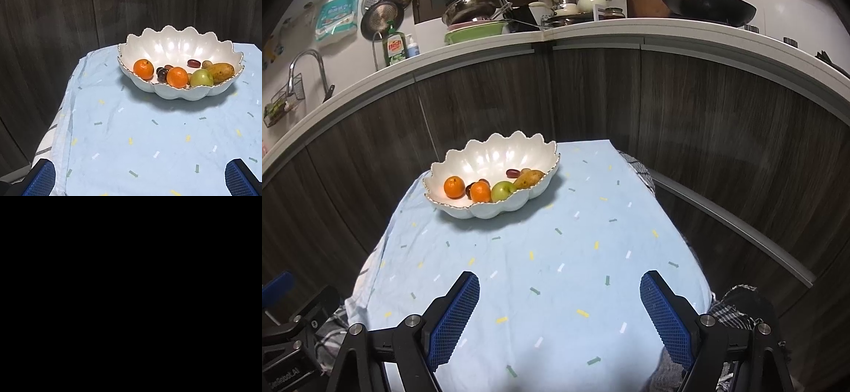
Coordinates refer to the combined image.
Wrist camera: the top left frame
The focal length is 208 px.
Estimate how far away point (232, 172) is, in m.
0.098
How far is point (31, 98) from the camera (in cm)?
60.0
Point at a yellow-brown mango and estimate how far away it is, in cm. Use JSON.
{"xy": [220, 72], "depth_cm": 40.0}
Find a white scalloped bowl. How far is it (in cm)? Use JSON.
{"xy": [176, 47], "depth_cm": 53.6}
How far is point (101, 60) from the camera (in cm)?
53.7
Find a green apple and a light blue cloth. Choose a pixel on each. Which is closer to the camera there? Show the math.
Green apple: pixel (202, 78), depth ≈ 38.8 cm
Light blue cloth: pixel (176, 159), depth ≈ 30.2 cm
Depths: 30.2 < 38.8
Answer: light blue cloth
